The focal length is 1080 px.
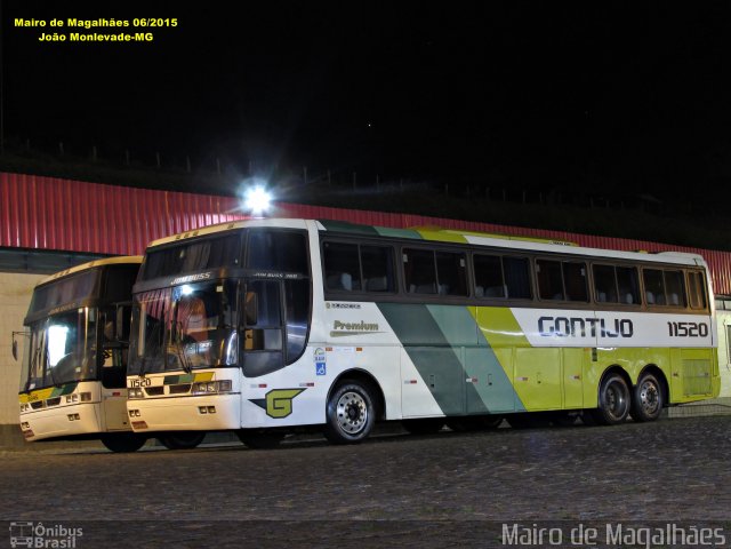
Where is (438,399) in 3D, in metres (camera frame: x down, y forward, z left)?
(2.11, 18.14, -1.22)

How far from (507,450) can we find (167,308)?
18.8 ft

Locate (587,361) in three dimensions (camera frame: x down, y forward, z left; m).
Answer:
(1.73, 21.30, -4.39)

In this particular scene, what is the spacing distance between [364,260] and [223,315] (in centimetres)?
279

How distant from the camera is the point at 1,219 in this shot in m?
22.6

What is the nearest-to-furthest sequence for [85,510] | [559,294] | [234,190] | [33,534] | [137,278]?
[33,534] → [85,510] → [137,278] → [559,294] → [234,190]

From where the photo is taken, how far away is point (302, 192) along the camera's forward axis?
165ft

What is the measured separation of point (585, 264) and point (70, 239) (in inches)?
436

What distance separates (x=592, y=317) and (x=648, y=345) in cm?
199

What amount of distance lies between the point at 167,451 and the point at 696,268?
12919mm

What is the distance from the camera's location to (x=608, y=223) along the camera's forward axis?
59.2 meters

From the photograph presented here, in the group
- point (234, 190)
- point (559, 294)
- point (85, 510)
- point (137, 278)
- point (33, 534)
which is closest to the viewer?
point (33, 534)

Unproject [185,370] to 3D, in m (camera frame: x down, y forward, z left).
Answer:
(1.40, 15.77, 2.63)

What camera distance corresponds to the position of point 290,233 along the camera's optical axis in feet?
53.5

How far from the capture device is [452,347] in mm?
18469

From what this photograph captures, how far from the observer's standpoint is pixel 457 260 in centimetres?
1902

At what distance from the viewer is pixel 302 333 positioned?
52.6ft

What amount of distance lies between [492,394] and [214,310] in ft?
19.3

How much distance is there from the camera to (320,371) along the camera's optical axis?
16219mm

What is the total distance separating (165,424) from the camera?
1594 cm

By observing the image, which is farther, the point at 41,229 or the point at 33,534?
the point at 41,229

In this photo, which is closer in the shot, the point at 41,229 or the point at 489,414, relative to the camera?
the point at 489,414

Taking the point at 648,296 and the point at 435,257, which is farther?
the point at 648,296
